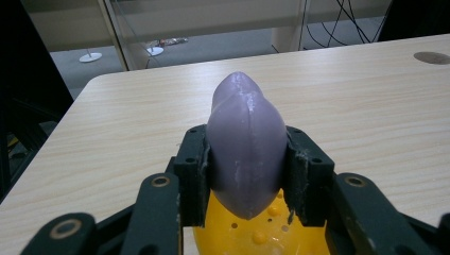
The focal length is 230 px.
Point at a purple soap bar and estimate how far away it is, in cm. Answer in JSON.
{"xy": [245, 128], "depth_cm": 7.9}
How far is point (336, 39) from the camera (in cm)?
194.9
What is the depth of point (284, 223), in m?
0.141
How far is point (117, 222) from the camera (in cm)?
6.5
